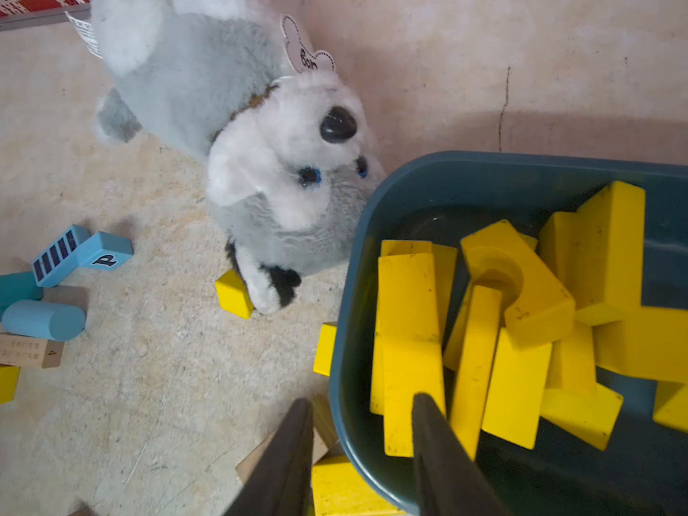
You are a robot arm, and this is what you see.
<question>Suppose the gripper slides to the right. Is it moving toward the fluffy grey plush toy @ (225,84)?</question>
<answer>no</answer>
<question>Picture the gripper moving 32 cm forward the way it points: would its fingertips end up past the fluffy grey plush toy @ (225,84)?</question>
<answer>yes</answer>
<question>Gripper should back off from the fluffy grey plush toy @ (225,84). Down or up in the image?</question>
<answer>down</answer>
